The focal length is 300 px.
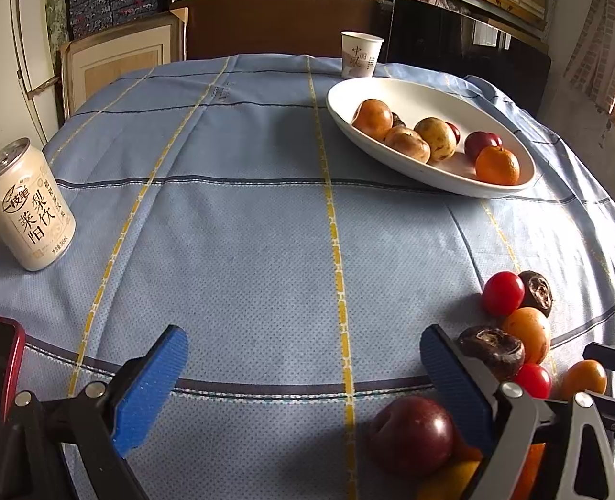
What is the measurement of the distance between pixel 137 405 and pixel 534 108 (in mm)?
1875

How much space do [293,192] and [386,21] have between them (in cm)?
124.0

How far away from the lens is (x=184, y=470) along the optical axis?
103 mm

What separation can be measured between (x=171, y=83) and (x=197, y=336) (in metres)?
0.445

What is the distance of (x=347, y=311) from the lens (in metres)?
0.170

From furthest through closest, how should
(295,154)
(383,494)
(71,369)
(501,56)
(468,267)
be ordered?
(501,56) > (295,154) > (468,267) > (71,369) > (383,494)

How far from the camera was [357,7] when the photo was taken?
0.919m

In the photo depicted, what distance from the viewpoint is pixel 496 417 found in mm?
58

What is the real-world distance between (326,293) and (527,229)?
0.732 feet

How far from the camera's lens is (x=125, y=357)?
13.6 cm

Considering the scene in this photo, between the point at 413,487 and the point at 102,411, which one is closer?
the point at 102,411

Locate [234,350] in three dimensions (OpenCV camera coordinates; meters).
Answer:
(-0.039, 0.054, 0.149)

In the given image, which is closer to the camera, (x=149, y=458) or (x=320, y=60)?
(x=149, y=458)

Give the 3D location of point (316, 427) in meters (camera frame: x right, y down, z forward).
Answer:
(0.005, 0.087, 0.126)

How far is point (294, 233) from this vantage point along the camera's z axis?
0.206m

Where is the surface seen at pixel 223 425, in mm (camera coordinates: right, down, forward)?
(-41, 86, 122)

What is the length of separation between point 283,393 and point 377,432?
2.02 inches

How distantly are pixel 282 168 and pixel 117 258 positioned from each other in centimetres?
15.6

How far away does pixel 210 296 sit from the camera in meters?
0.169

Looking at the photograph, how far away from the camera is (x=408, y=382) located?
14.4cm

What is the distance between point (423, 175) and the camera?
8.73 inches

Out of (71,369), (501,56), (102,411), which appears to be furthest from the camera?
(501,56)

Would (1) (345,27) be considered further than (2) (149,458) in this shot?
Yes
